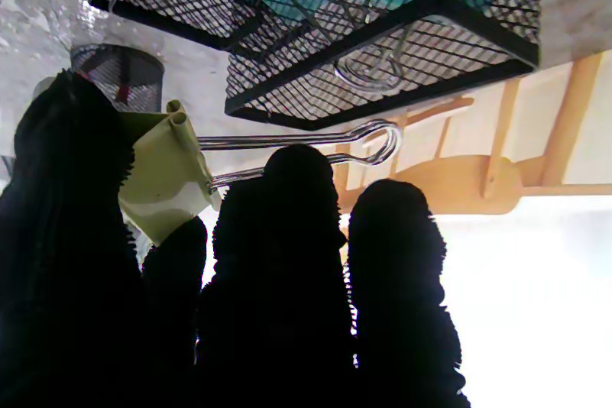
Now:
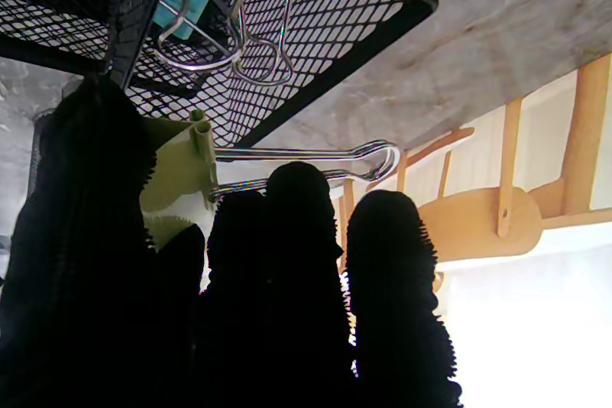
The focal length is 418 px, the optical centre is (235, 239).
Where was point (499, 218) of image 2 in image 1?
[486, 182]
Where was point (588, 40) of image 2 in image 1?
[587, 40]
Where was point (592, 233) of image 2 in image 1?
[561, 202]
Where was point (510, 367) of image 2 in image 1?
[480, 302]
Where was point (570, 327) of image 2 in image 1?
[532, 274]
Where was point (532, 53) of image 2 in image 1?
[541, 44]
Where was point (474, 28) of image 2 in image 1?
hidden
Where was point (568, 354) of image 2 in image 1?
[527, 294]
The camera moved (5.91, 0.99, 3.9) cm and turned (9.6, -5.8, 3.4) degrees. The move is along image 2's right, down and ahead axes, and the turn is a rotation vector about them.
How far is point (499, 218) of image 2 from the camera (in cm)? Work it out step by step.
Match in image 1: (486, 182)
Lens distortion: small
Corrected for the turn = (486, 182) rotated by (-9.6, 5.8, -3.4) degrees = (542, 234)
Shift in x = 542 - 499 = 43 px
Pixels from centre = 542 - 235 = 307 px
Depth = (focal length * move right - pixels from centre * move ahead) / shift = (418 * 5.91 - 307 * 3.9) / 43 = (2470.38 - 1197.3) / 43 = 1273.08 / 43 = 29.6 cm
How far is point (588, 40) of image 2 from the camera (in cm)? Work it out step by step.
Match in image 1: (587, 40)
Lens distortion: too large to triangulate
Depth: about 23.9 cm
